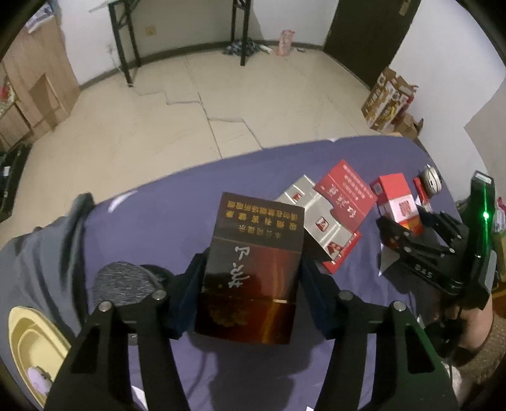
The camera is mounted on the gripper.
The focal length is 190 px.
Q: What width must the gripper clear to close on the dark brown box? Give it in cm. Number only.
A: 5.1
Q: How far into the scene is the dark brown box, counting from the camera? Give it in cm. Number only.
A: 10.0
